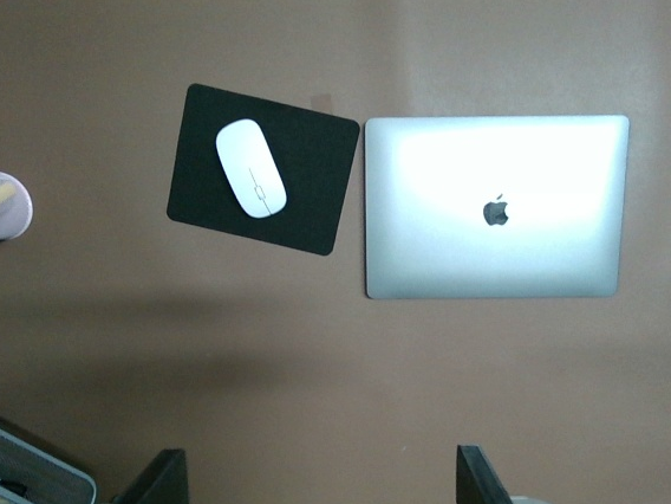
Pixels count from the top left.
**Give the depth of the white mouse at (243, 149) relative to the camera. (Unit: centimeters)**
51.8

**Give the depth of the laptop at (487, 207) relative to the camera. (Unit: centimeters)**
53.8

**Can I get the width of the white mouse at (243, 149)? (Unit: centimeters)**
5.5

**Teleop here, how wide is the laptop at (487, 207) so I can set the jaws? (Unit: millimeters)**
210

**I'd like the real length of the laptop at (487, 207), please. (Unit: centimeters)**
30.2

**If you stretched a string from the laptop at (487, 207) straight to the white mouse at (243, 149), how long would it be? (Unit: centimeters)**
28.9

